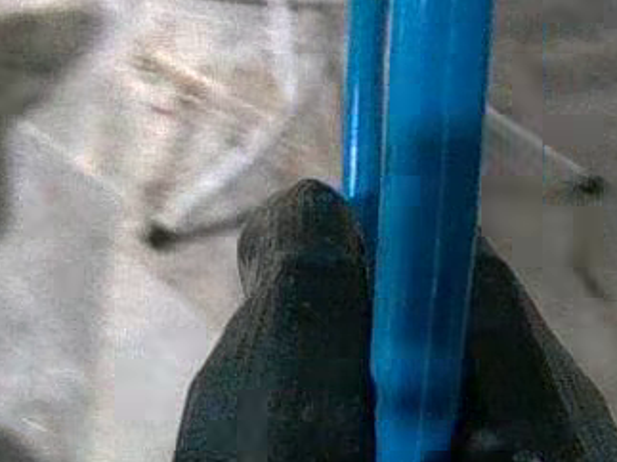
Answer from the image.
What's the depth to the spot at pixel x=319, y=352? Report lengths in inches. Just the number. Answer: 2.5
distance from the spot at pixel x=319, y=352 to the spot at pixel x=130, y=209? Report lengths in inches. Just the number. Answer: 38.5
Say the depth of the spot at pixel x=159, y=348. Report lengths in inches. Just the number. Answer: 35.2
camera to the spot at pixel x=153, y=308 distance pls
Report lengths in inches. Just the number. Answer: 36.4
Estimate depth: the spot at pixel x=509, y=365. Report lengths in inches. Just the number. Answer: 2.5
Out of the spot at pixel x=447, y=69 and the spot at pixel x=130, y=209, which one is the farther away? Answer: spot at pixel x=130, y=209
Let me know the depth of the spot at pixel x=77, y=115. Report lengths in inches. Just the number. Answer: 43.9
Please estimate how far the spot at pixel x=153, y=308 lies from the spot at pixel x=77, y=115. Report lengths in inches. Just the number. Answer: 14.0
